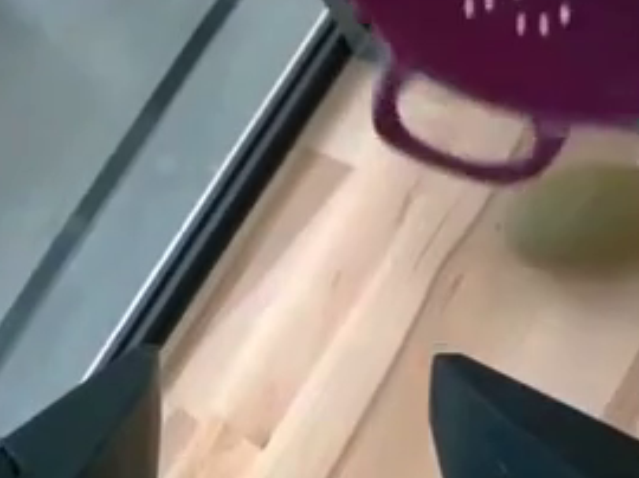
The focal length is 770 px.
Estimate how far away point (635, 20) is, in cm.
18.4
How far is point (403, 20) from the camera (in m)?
0.187
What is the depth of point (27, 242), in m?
1.927
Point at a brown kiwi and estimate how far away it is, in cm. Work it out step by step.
Location: (592, 216)
Edge pixels: (585, 272), (598, 161)
Size in the image = √((598 - 585)² + (272 - 161)²) = 112 px
Real size ≈ 4.8 cm
Distance = focal length · real size / size in the image = 770 · 4.8 / 112 = 33.0 cm
